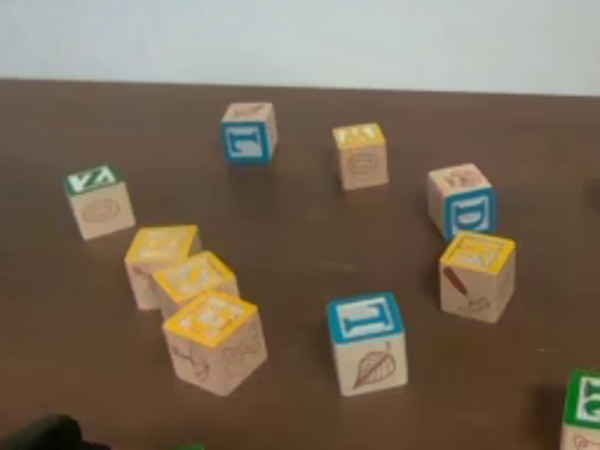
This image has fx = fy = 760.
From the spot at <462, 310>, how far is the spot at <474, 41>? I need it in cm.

28.8

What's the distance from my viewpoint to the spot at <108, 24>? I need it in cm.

67.2

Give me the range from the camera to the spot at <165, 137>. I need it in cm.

59.3

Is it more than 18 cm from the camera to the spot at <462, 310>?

yes

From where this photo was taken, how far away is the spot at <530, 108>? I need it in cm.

57.3

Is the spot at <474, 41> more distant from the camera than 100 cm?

no

